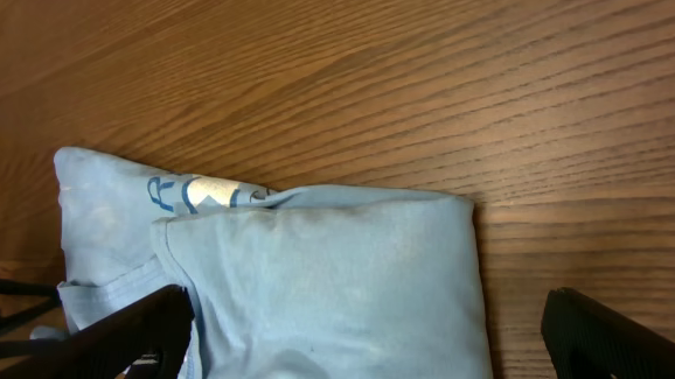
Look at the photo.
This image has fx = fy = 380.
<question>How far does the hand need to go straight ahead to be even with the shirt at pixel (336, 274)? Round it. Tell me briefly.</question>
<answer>Something like 11 cm.</answer>
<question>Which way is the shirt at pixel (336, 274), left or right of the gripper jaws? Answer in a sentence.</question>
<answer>I'm going with left.</answer>
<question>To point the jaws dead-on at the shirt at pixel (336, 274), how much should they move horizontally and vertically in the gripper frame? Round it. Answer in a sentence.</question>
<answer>It's 2 cm left and 9 cm down.</answer>
